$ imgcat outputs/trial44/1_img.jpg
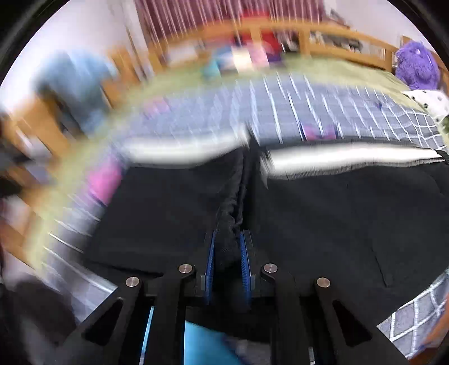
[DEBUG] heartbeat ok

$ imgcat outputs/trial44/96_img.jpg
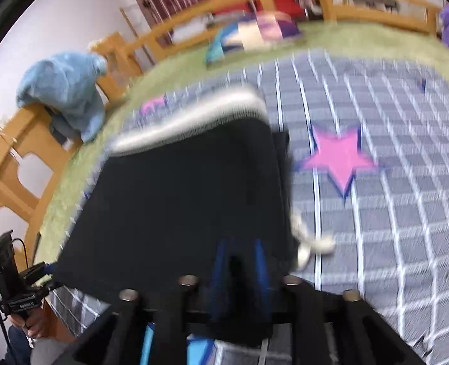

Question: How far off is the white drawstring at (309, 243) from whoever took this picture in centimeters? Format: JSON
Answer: {"answer_cm": 16.1}

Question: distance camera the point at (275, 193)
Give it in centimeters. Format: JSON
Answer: {"answer_cm": 15.3}

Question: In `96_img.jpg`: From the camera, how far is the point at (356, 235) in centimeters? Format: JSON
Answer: {"answer_cm": 15.4}

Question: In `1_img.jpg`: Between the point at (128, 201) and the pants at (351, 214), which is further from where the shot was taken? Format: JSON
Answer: {"answer": "point at (128, 201)"}

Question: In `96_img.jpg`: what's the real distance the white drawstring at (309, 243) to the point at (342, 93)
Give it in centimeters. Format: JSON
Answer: {"answer_cm": 26.0}

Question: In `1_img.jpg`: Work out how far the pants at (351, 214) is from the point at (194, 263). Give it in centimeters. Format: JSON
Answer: {"answer_cm": 17.6}

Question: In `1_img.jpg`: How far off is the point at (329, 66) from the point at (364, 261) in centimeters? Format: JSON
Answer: {"answer_cm": 88.8}

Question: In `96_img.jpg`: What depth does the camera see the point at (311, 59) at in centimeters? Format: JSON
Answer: {"answer_cm": 36.1}

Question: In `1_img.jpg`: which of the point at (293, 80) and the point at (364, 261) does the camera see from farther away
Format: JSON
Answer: {"answer": "point at (293, 80)"}

